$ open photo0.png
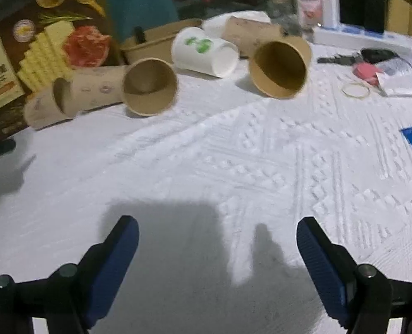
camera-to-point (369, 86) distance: 26.0 centimeters
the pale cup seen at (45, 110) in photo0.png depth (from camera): 34.0 centimeters
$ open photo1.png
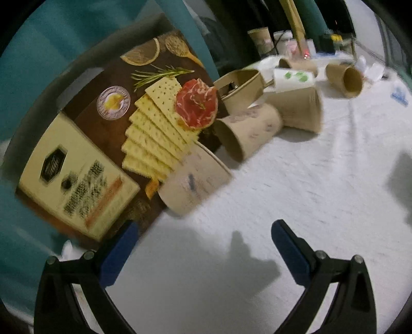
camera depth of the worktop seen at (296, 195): 16.3 centimeters
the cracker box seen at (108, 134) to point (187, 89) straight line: 12.8 centimeters
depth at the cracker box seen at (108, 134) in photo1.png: 16.1 centimeters
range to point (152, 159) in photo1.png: 21.1 centimeters
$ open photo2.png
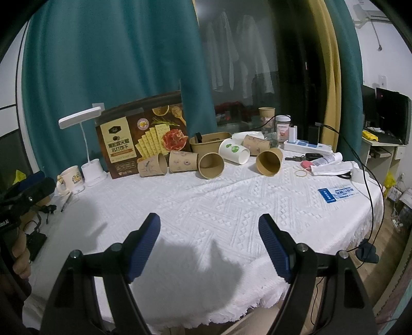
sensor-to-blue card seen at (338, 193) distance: 28.1 centimeters
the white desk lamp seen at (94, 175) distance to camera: 52.9 centimeters
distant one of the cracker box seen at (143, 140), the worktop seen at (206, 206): The cracker box
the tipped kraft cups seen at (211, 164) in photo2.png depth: 46.1 centimeters
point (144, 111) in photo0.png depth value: 31.3 centimeters
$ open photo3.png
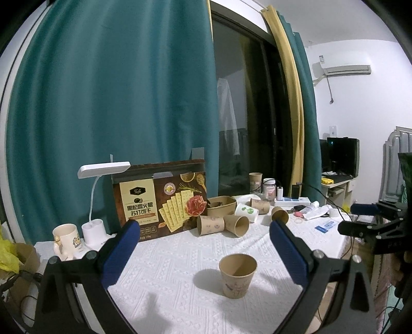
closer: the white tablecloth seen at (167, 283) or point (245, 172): The white tablecloth seen at (167, 283)
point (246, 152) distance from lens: 147.0 centimeters
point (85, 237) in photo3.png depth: 39.0 centimeters
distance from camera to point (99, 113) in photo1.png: 14.5 centimeters
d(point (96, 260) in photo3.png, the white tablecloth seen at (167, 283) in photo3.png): 32.5 centimeters
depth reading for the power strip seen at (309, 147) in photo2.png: 47.3 centimeters
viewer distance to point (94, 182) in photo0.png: 24.8 centimeters
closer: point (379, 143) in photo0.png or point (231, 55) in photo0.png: Point (379, 143) in photo0.png
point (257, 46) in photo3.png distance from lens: 115.3 centimeters
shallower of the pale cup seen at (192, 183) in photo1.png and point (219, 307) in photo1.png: Point (219, 307) in photo1.png
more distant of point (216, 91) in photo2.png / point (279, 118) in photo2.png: Point (216, 91) in photo2.png
